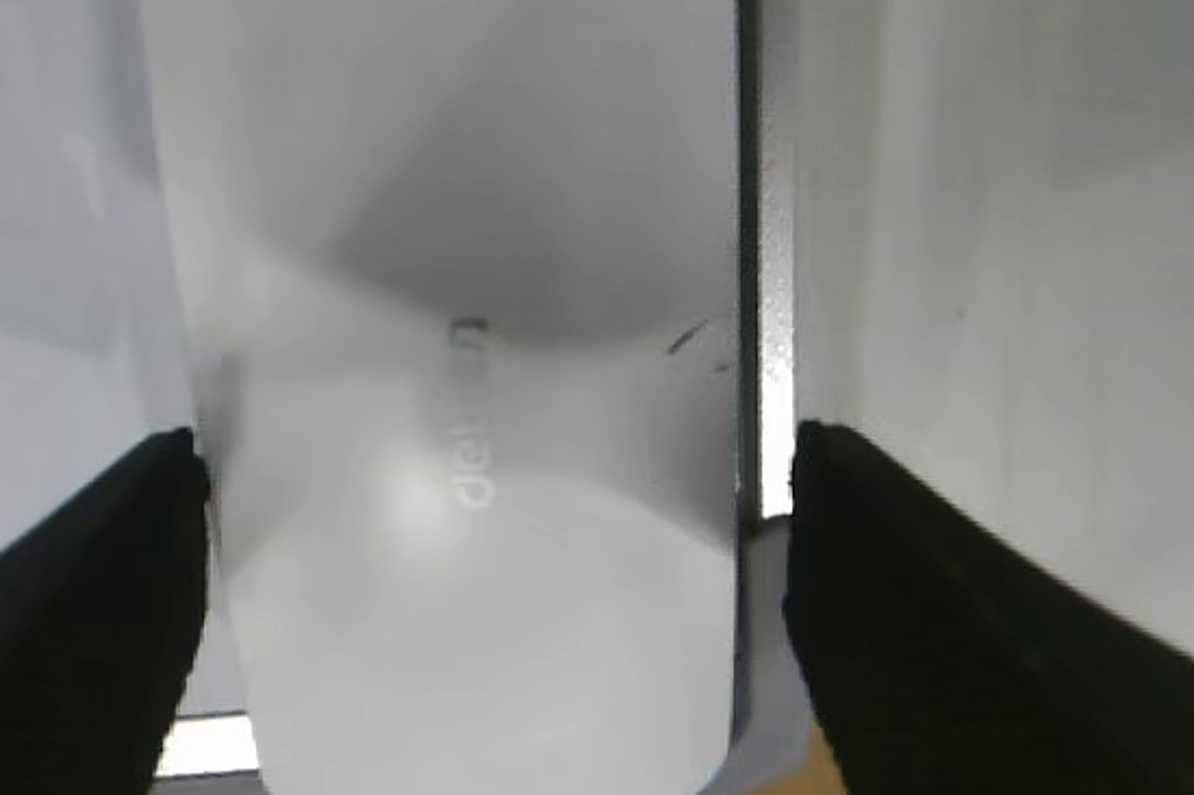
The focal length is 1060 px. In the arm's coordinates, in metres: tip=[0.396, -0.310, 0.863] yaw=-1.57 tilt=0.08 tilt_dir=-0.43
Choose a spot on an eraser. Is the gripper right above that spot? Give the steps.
Eraser: at (446, 289)
Going straight down, the gripper lands at: (493, 496)
Gap right in the image: about -0.005 m
Gap up in the image: about 0.026 m
Image right, in the arm's axes = (cos(yaw), sin(yaw)) = (cos(-1.57), sin(-1.57)) = (0.001, -1.000)
Image up, in the arm's axes = (-sin(yaw), cos(yaw)) = (1.000, 0.001)
Move = gap right * image right + gap up * image up = -0.005 * (0.001, -1.000) + 0.026 * (1.000, 0.001) = (0.026, 0.005) m
New position = tip + move = (0.396, -0.310) + (0.026, 0.005) = (0.422, -0.305) m
Length of the move = sqrt(0.026^2 + 0.005^2) = 0.026 m
Lined up (within 0.02 m)? 0.026 >= 0.02, so no
